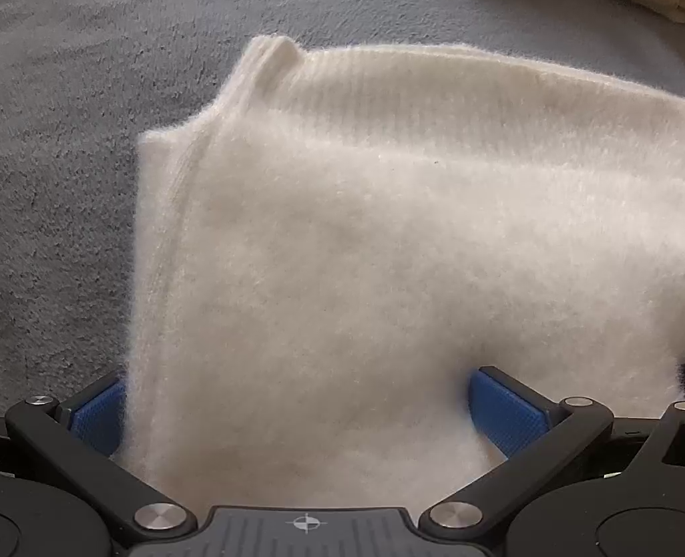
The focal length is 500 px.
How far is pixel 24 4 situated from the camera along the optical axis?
23.2 centimetres

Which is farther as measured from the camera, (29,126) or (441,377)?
(29,126)

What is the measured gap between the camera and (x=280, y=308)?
5.61 inches

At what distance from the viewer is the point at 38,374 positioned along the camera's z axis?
152 mm

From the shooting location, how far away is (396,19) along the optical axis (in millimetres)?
252

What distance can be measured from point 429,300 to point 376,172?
0.052 m

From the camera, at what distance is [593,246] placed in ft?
0.563

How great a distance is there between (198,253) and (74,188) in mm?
85

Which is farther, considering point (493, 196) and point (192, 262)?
point (493, 196)

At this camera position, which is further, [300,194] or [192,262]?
[300,194]

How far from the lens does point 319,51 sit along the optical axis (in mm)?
210

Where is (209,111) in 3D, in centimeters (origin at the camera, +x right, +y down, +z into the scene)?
(-4.9, -6.2, 17.5)

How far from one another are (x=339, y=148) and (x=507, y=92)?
9.3cm

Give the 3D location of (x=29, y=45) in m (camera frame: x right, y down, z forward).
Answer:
(-0.175, -0.130, 0.217)

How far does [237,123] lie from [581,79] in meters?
0.177

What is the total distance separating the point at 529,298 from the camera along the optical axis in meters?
0.158

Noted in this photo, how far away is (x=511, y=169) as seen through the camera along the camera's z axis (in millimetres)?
192

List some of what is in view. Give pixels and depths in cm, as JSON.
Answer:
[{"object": "fluffy white sweater", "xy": [406, 227], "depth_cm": 16.4}, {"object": "grey bed cover", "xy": [7, 115], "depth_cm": 19.6}]
